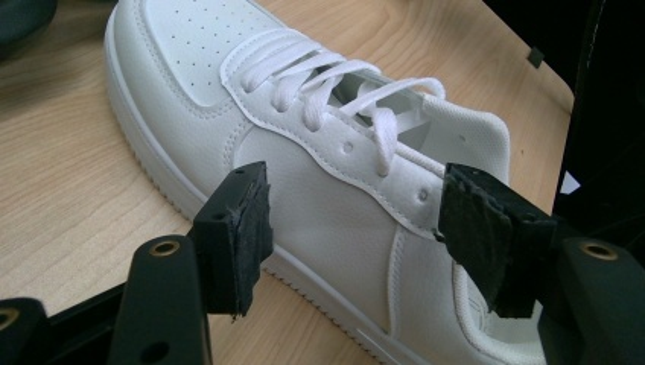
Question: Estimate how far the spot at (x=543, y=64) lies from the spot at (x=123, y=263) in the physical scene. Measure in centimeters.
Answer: A string stretched from the spot at (x=123, y=263) to the spot at (x=543, y=64) would measure 54.3 centimeters.

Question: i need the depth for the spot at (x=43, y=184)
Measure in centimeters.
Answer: In this image, the depth of the spot at (x=43, y=184) is roughly 14.8 centimeters.

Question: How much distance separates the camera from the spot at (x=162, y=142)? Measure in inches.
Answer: From where the picture was taken, the spot at (x=162, y=142) is about 5.8 inches away.

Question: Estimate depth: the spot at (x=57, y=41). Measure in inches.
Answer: In camera coordinates, the spot at (x=57, y=41) has a depth of 7.0 inches.

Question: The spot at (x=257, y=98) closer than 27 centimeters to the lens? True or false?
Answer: True

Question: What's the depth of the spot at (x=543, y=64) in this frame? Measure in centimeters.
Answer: The spot at (x=543, y=64) is at a depth of 45.7 centimeters.

